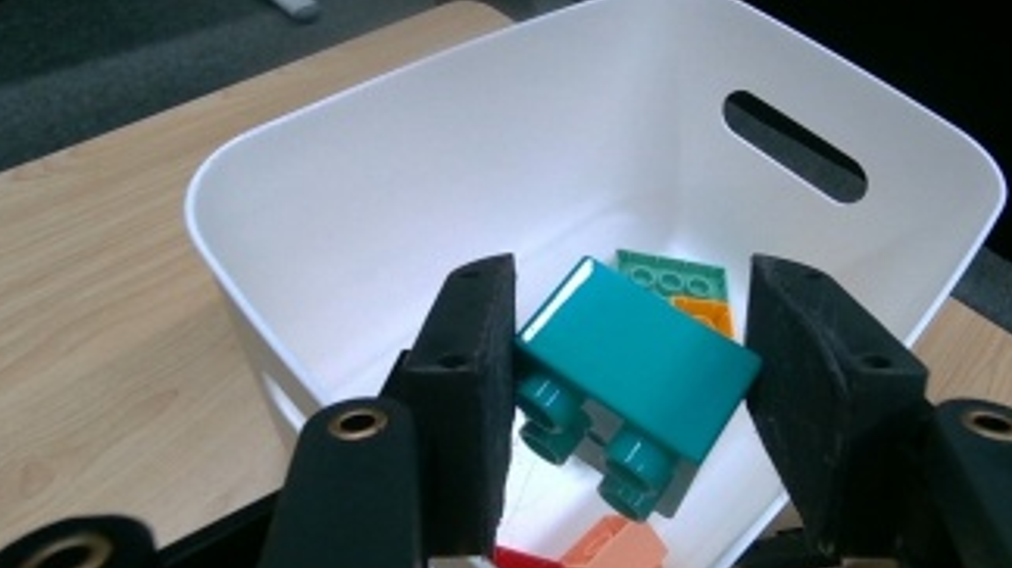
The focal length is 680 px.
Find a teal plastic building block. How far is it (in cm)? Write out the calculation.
Pixel: (632, 385)
Opposite edges: (520, 332), (709, 446)
Apparent size = √((709 - 520)² + (446 - 332)²) = 221 px
Real size ≈ 2.7 cm
Depth = focal length × real size / apparent size = 680 × 2.7 / 221 = 8.3 cm
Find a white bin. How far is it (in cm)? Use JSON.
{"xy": [545, 145], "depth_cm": 33.3}
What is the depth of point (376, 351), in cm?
31.4
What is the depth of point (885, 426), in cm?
7.1
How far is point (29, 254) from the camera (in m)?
0.334
